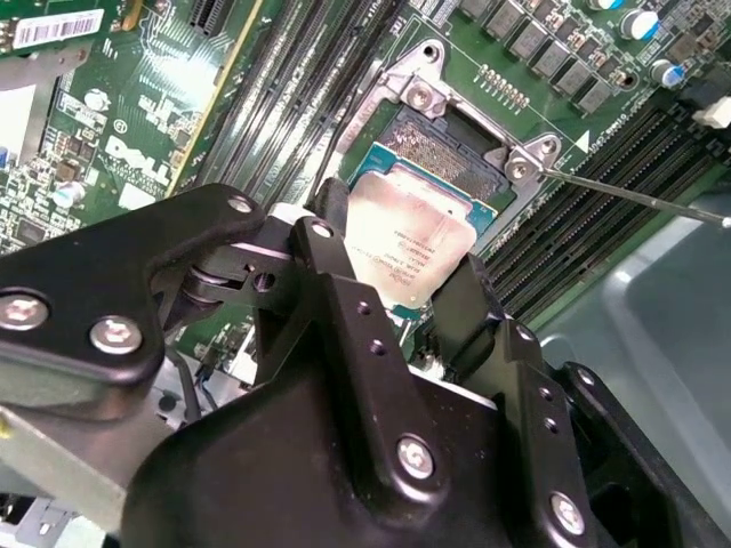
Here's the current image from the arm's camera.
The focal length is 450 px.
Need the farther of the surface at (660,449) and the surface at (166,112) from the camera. The surface at (166,112).
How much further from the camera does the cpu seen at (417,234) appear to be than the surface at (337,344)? 7.1 centimeters.
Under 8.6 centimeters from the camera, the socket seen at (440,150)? No.
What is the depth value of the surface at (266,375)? 10.1 centimeters.
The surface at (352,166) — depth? 17.7 centimeters.
